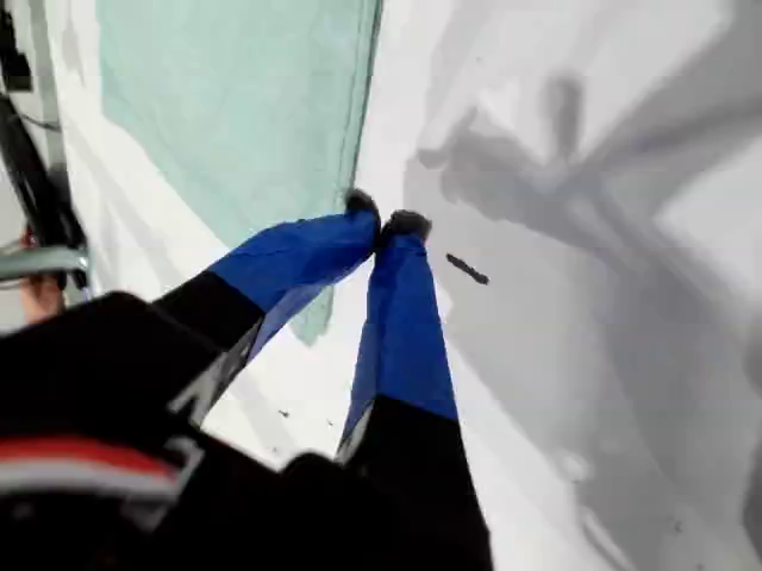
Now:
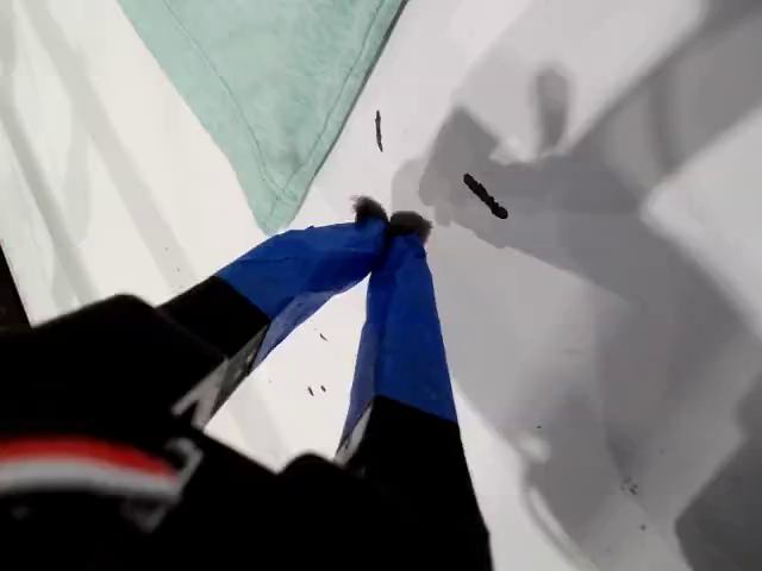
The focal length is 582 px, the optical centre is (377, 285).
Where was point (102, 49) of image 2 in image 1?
[163, 216]
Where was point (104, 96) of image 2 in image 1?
[167, 255]
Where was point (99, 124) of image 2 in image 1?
[166, 279]
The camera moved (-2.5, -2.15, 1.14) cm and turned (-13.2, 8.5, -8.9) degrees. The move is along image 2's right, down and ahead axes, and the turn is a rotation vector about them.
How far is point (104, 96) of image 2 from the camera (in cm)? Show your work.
Same point in image 1: (167, 255)
Lens distortion: small
With the camera's turn undone = (167, 255) rotated by (13.2, -8.5, 8.9) degrees = (69, 66)
Parallax in x = 69 - 104 = -35 px
Pixels from centre = 69 - 377 = -308 px
Depth = (focal length · move right - pixels from centre · move ahead) / parallax = (582 · (-2.5) - (-308) · 1.14) / (-35) = (-1455 - (-351.12)) / (-35) = -1103.88 / (-35) = 31.5 cm
